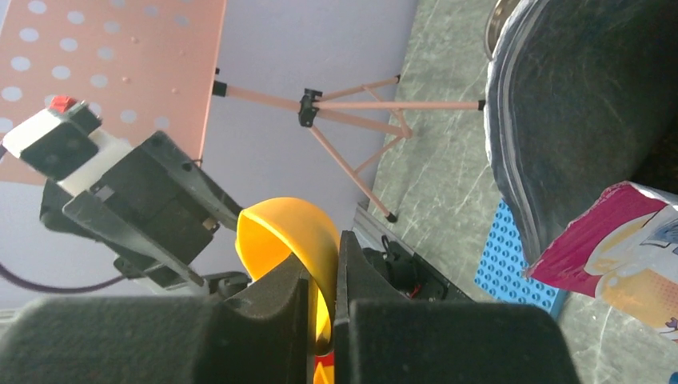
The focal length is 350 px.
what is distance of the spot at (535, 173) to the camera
19cm

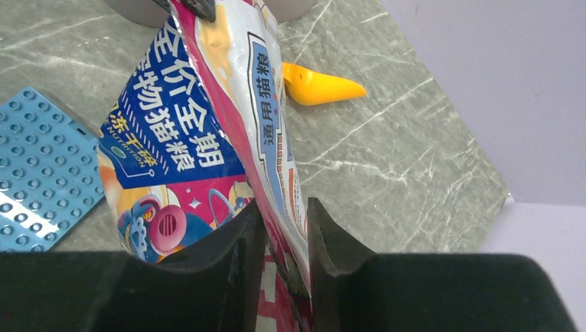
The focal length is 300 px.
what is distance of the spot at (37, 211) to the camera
31cm

